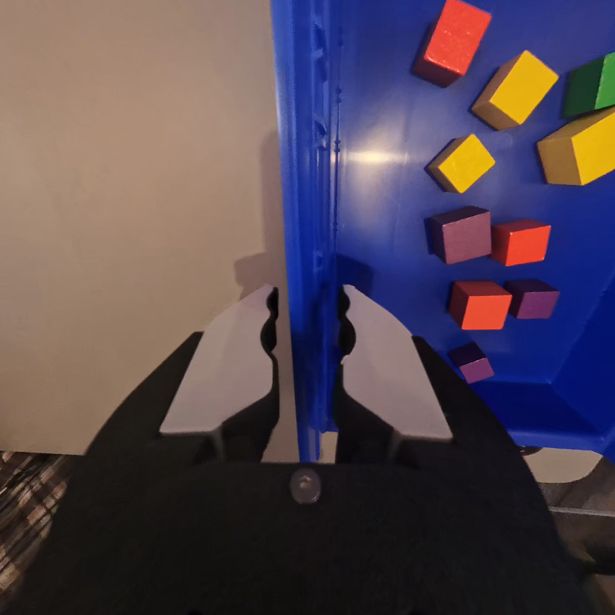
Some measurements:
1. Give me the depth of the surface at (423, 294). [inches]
7.5 inches.
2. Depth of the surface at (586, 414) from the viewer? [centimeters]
18.9 centimeters.
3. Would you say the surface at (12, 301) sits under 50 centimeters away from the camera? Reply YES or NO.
YES.
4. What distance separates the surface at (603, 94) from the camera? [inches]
4.6 inches.
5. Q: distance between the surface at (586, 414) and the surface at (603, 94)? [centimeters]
20.2 centimeters.
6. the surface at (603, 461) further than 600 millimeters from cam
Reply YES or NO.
YES.
